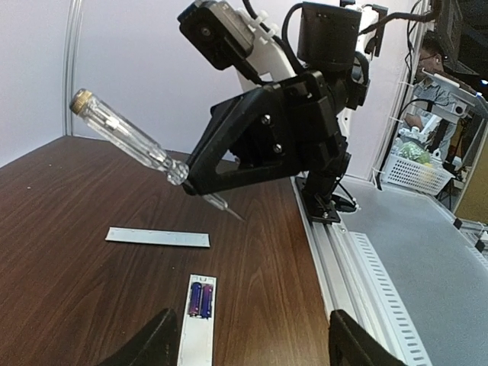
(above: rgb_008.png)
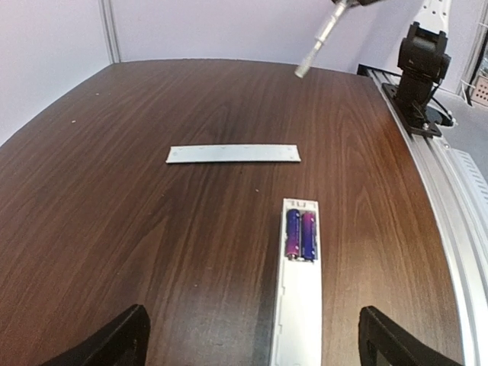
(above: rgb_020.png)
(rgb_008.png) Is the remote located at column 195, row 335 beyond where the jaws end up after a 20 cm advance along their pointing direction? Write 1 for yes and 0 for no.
0

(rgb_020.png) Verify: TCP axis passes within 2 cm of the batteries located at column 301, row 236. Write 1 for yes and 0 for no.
0

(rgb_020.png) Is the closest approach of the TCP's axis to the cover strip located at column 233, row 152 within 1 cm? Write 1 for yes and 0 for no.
0

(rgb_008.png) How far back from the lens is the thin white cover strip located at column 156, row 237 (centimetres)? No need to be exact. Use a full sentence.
Relative to the camera, the thin white cover strip located at column 156, row 237 sits at a depth of 35 cm.

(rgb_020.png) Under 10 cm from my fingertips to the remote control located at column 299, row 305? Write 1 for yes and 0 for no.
1

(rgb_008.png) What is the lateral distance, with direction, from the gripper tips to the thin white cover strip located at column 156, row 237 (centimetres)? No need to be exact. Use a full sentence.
The left/right gap between the gripper fingers and the thin white cover strip located at column 156, row 237 measures 14 cm left.

